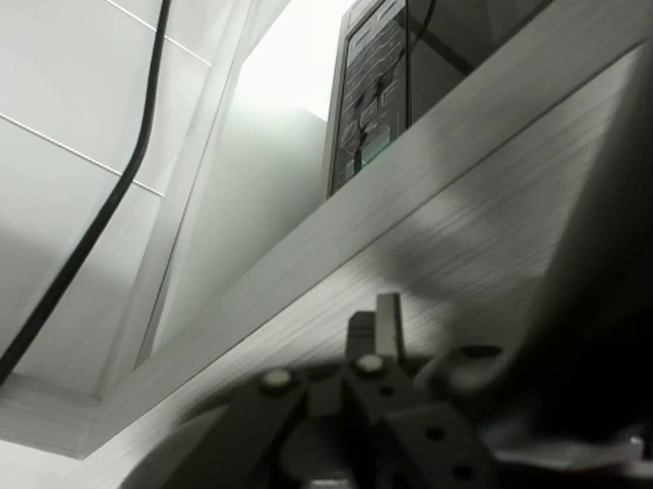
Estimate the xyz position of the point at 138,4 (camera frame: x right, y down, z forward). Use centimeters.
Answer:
(-19.3, -24.9, 64.6)

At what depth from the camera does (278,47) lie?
621mm

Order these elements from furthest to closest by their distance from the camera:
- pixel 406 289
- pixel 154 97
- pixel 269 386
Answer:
pixel 154 97
pixel 406 289
pixel 269 386

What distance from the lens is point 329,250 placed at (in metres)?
0.192

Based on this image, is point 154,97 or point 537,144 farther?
point 154,97

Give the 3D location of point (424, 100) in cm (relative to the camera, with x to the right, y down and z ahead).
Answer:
(5.5, -8.1, 33.3)

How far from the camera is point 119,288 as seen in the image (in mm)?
464

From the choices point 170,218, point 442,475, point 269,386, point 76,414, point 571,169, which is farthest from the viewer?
point 170,218

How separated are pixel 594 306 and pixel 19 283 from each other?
404 mm

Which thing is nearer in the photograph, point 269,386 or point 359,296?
point 269,386

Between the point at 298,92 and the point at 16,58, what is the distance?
266mm

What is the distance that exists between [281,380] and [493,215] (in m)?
0.074

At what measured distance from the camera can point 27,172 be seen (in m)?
0.468

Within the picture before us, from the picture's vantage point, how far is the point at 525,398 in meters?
0.130

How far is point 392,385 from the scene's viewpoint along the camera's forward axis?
118mm

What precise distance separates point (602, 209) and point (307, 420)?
0.064 m

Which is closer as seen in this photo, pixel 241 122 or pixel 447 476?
pixel 447 476

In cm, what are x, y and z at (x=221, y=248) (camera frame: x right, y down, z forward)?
(-8.9, 0.4, 52.0)

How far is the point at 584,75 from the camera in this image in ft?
0.410

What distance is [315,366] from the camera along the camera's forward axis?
234 mm

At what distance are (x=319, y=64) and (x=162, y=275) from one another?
0.279 m

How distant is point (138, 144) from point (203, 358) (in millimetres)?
338

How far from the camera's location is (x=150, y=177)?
0.539 metres
